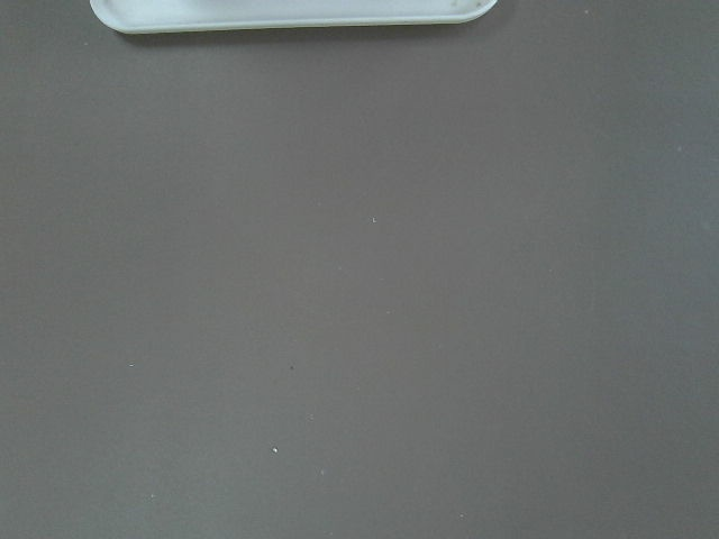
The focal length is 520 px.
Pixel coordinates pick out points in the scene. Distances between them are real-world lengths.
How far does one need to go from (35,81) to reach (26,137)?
0.144ft

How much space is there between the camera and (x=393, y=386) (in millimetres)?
369

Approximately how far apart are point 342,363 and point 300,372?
0.03 meters

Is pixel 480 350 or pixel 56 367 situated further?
pixel 56 367

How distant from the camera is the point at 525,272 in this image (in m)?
0.36

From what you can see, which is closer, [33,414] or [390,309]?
[390,309]

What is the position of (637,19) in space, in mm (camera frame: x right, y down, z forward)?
(189, -172, 354)

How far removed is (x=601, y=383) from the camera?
0.35 m

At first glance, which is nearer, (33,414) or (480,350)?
(480,350)

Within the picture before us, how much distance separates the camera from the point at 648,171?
352 millimetres

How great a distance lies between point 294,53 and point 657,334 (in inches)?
12.57

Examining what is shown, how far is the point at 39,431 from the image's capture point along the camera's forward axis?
1.305 feet

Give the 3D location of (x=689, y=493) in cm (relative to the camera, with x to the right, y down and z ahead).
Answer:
(22.0, 14.7, 34.6)

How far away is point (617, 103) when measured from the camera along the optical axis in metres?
0.35

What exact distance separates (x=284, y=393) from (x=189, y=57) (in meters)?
0.26

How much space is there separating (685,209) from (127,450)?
0.43 metres

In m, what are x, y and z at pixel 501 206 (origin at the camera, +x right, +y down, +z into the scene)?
(0.098, -0.046, 0.362)

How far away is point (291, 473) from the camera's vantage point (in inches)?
14.81

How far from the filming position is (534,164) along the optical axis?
1.181 feet

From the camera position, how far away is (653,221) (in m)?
0.35

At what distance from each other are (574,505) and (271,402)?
0.725 ft
